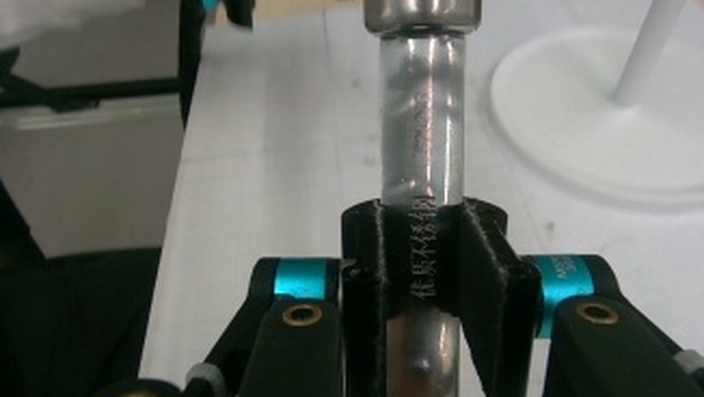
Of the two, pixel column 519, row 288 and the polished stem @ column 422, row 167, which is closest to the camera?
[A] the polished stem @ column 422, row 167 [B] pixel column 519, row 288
B
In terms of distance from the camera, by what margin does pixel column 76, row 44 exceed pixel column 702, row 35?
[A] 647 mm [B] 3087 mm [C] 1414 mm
C
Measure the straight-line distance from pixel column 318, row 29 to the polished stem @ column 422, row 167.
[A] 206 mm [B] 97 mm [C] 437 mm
C
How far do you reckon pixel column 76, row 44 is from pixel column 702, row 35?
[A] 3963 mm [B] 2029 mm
B
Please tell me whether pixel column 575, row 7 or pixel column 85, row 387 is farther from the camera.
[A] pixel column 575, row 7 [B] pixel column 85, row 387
A
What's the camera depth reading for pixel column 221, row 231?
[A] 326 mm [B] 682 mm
A
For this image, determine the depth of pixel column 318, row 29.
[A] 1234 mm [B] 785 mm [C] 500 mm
C
